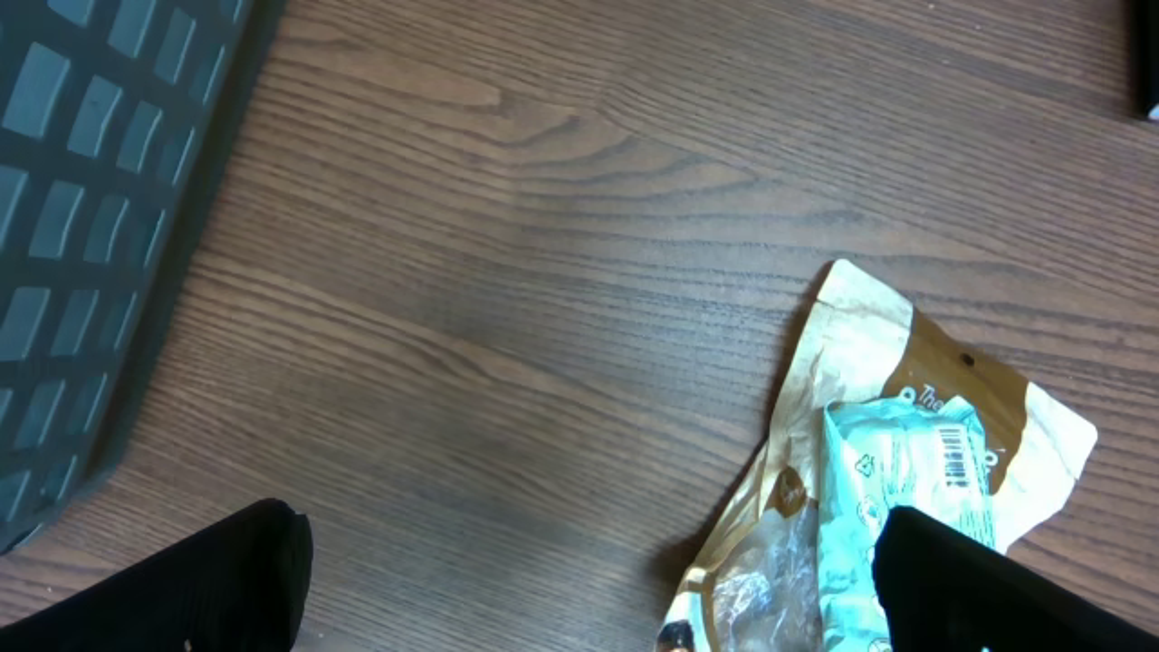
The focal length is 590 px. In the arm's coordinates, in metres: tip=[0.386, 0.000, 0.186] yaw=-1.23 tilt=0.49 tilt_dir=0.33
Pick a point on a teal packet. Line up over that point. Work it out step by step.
Teal packet: at (902, 455)
Going straight down, the gripper lands at: (578, 408)
Error right in the picture ≈ 0.132 m
Error up in the picture ≈ -0.013 m
Picture right, in the arm's axes = (cos(yaw), sin(yaw)) = (cos(-1.23), sin(-1.23)) = (0.334, -0.942)
Picture up, in the arm's axes = (-sin(yaw), cos(yaw)) = (0.942, 0.334)
Move = error right × picture right + error up × picture up = 0.132 × (0.334, -0.942) + (-0.013) × (0.942, 0.334) = (0.032, -0.129) m
Target = tip + move = (0.386, 0.000) + (0.032, -0.129) = (0.418, -0.129) m
Distance to move = √(0.032² + (-0.129)²) = 0.133 m
Already lined up (within 0.02 m)? 0.133 ≥ 0.02, so no
